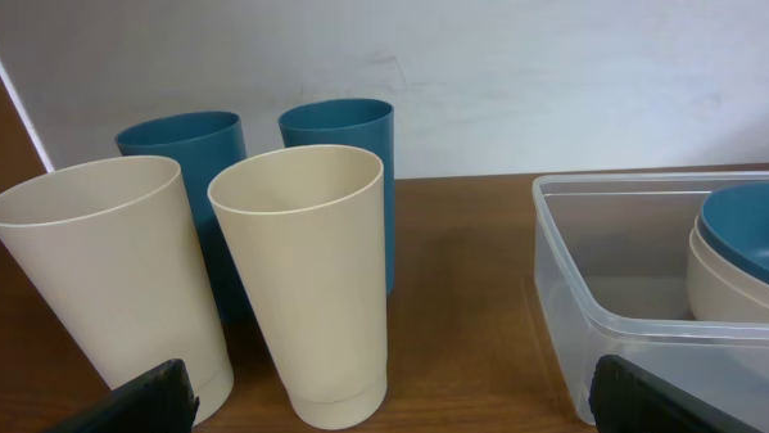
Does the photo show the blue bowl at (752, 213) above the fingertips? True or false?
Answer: true
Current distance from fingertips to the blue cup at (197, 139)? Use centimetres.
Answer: 25.0 cm
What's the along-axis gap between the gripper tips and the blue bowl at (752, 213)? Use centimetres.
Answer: 23.8 cm
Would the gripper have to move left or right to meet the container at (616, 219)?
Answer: right
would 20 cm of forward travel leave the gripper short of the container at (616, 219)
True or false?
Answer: true
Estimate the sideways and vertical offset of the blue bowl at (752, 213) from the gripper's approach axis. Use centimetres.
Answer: right by 29.0 cm, down by 6.2 cm
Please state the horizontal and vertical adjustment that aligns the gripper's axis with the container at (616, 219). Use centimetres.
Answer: right by 19.2 cm, down by 7.7 cm
